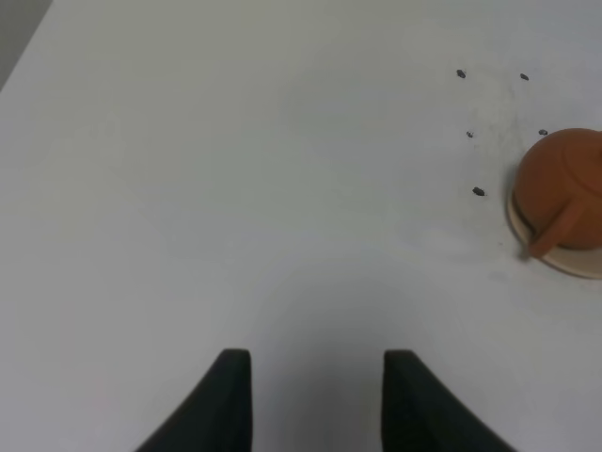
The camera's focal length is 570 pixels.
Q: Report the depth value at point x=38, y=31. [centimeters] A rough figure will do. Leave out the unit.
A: 59
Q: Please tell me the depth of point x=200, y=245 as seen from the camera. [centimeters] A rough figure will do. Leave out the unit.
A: 43
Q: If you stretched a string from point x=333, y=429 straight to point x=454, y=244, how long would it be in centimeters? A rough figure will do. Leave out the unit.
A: 17
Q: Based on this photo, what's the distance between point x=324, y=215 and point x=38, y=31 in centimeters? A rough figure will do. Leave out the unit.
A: 37
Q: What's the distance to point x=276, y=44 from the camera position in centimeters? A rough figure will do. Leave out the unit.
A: 58
